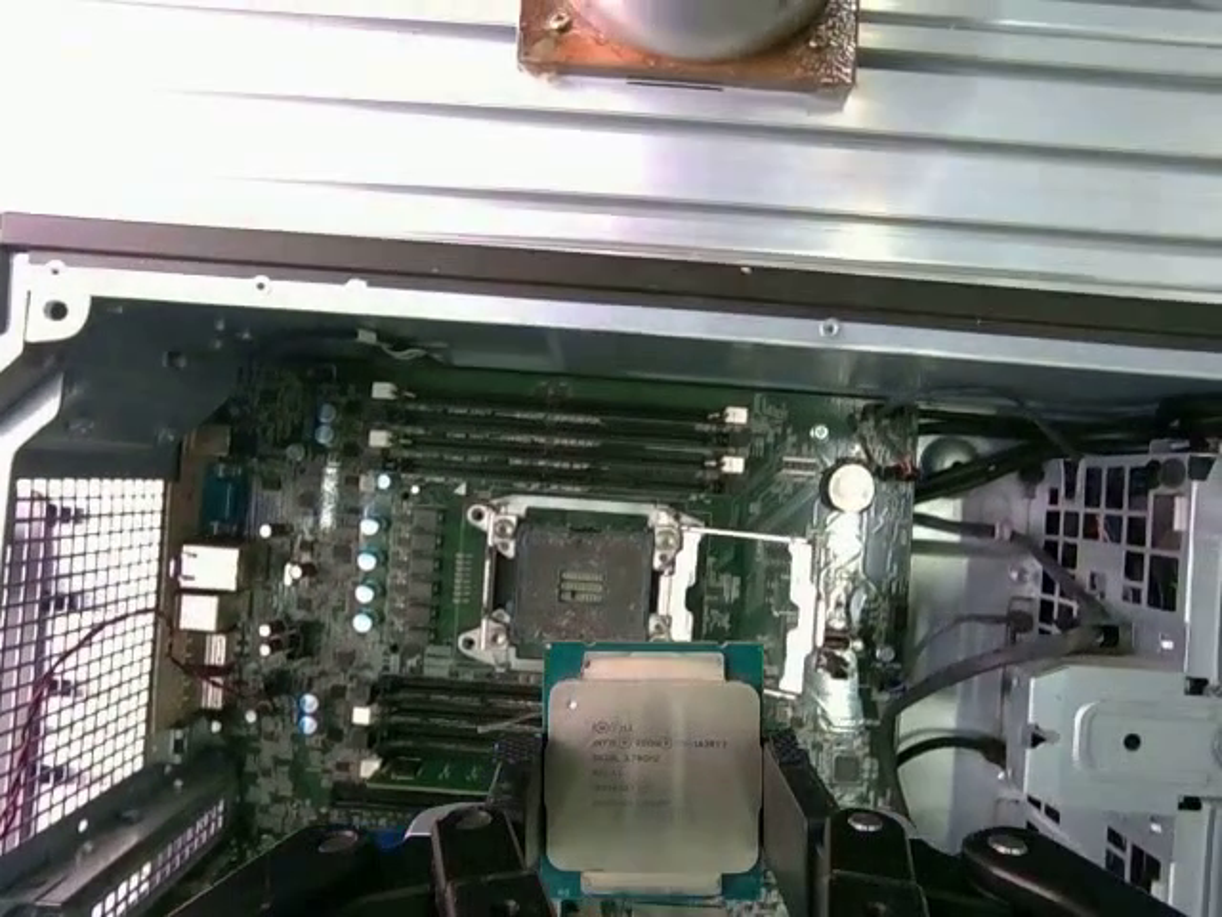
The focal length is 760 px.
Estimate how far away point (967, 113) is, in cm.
36.0
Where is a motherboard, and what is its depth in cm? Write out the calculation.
Location: (440, 520)
Edges: (243, 607), (907, 557)
Size in pixels = √((907 − 243)² + (607 − 557)²) = 666 px
Real size ≈ 29.0 cm
Distance = focal length × real size / size in pixels = 760 × 29.0 / 666 = 33.1 cm
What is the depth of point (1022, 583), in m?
0.344
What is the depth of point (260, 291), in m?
0.182
